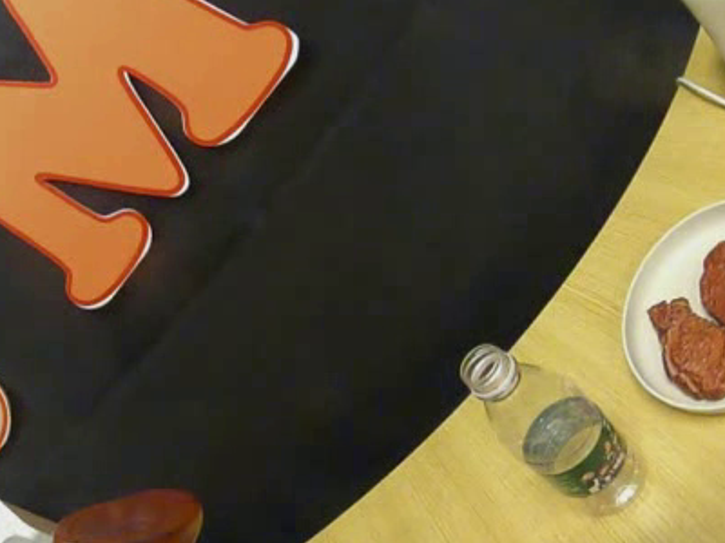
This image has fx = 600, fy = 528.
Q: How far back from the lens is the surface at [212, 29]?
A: around 487 mm
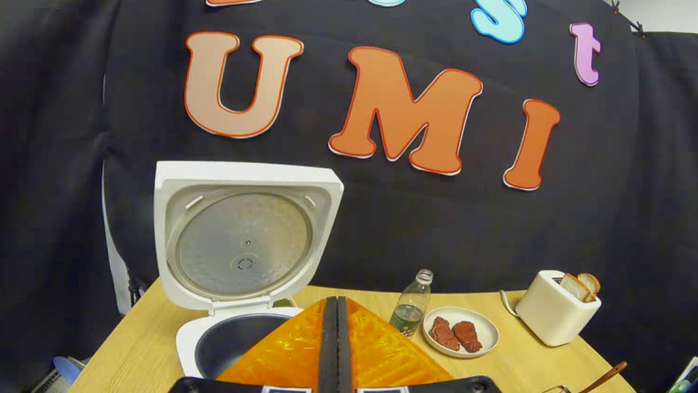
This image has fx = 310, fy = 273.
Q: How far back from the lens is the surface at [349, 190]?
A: around 763 mm
